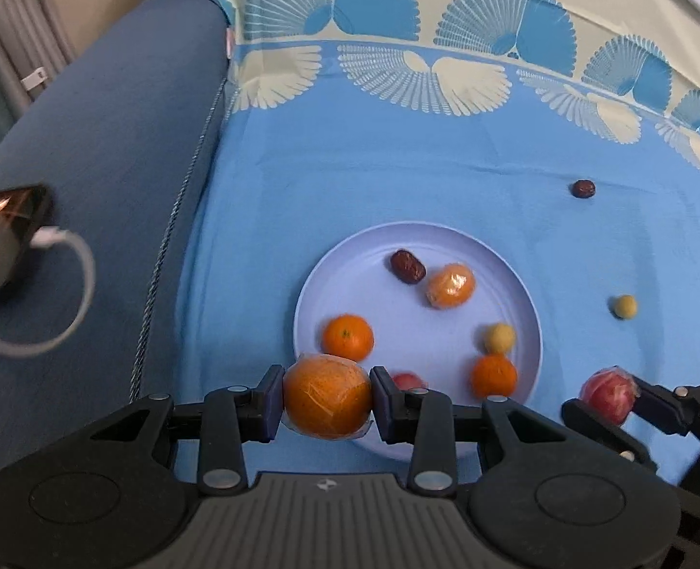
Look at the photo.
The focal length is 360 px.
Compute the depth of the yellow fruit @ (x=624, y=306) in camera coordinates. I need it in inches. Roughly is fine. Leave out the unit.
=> 11
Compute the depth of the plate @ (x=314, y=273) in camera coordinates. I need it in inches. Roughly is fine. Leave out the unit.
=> 11
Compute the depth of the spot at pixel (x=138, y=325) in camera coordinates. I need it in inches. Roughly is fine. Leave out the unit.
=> 9
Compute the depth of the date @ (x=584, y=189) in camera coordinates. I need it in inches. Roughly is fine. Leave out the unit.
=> 14
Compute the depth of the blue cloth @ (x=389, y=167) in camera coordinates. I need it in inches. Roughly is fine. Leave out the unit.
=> 15
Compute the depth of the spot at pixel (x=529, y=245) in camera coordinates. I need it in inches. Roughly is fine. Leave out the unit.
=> 13
